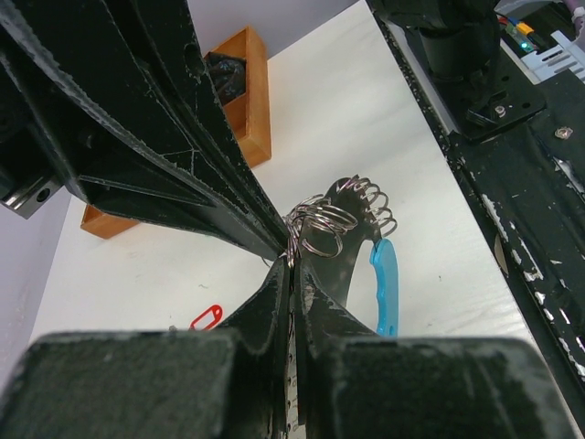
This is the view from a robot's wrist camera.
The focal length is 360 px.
Looking at pixel (557, 237) and pixel (321, 175), the camera sits closer to pixel (557, 237).
From where the picture was taken, pixel (552, 88) is about 12.3 in away.
The estimated depth of pixel (228, 75) from the camera is 20.3 in.
Measured in 3D, the distance from pixel (228, 75) to pixel (552, 88) is 15.5 in.
The estimated depth of pixel (193, 94) from the camera is 4.3 in.
Pixel (557, 237) and pixel (193, 94) sit about 10.9 in from each other.
Relative to the camera, pixel (281, 108) sits at a depth of 20.3 in.
